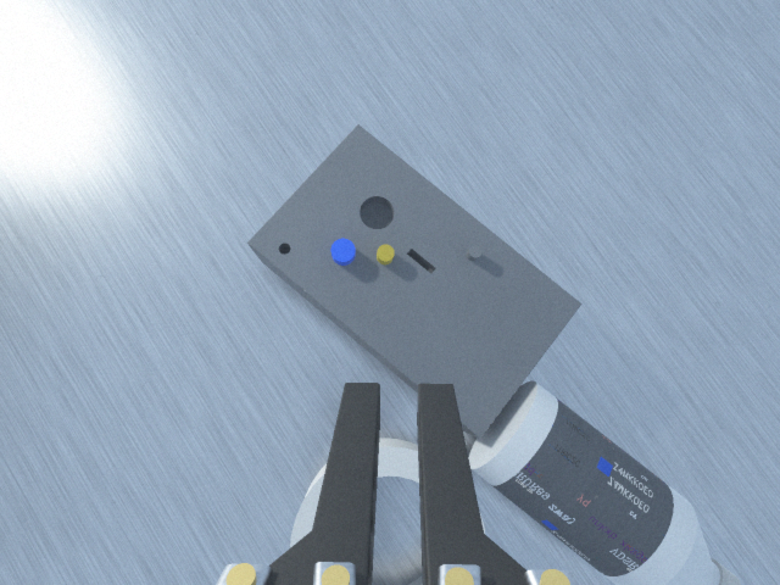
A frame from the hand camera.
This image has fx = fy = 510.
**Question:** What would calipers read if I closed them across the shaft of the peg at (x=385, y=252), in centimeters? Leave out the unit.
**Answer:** 1.0

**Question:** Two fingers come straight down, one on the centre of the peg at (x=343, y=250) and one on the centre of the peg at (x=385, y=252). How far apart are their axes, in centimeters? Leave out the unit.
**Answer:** 2.5

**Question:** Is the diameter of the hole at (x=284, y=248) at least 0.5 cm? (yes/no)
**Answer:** yes

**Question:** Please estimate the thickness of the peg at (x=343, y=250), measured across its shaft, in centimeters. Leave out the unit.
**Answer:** 1.4

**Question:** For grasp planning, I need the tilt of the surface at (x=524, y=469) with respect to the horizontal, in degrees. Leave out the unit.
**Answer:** 29

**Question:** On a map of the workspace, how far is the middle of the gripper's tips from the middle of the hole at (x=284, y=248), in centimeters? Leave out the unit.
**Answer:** 10.0

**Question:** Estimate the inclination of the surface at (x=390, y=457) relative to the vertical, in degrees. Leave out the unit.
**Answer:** 90

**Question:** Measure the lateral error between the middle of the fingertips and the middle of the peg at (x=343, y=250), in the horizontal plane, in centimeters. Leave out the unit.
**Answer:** 8.3

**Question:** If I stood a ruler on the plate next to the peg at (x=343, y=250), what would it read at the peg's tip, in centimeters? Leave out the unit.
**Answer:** 0.9

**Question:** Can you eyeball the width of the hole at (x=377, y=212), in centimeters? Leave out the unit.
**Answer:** 2.1

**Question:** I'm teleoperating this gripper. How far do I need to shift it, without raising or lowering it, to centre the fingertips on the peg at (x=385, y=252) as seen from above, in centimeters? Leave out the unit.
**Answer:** 8.0

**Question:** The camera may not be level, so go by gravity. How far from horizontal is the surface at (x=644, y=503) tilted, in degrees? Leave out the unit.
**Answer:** 18

